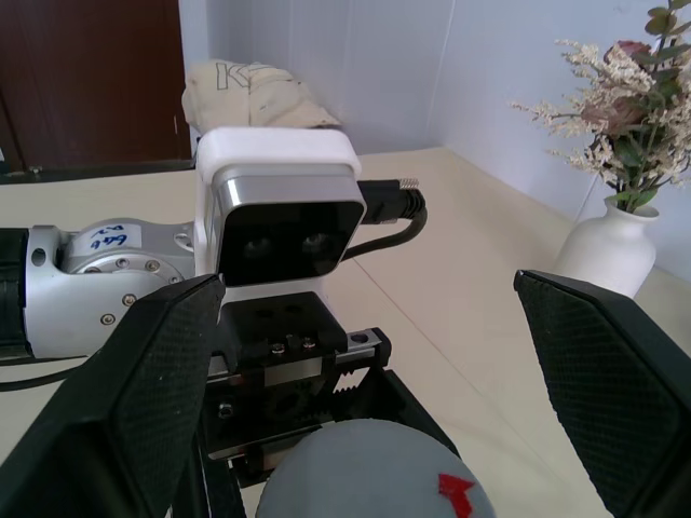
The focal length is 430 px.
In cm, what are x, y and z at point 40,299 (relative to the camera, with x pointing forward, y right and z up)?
(16.5, -11.8, -1.7)

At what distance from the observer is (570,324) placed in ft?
0.265

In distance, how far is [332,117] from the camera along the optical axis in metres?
1.227

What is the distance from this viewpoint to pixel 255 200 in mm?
110

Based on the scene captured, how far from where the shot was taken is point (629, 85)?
29.4cm

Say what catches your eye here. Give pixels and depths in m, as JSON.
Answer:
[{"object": "lid", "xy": [361, 475], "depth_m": 0.082}]

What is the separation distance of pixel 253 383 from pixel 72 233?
0.419 ft

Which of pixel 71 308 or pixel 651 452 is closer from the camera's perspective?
pixel 651 452

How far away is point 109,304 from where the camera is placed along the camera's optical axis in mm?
175

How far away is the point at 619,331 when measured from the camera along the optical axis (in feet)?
0.225

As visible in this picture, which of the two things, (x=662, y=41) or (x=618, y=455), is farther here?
(x=662, y=41)

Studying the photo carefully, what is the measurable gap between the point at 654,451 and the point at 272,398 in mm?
106

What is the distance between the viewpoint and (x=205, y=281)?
9.2 cm

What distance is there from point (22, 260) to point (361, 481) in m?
0.162

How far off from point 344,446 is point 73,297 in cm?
13.6

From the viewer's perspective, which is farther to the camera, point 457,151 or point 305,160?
point 457,151

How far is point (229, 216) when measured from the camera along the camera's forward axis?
110 millimetres

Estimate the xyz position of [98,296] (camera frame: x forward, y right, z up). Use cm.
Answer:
(17.3, -9.9, -1.6)
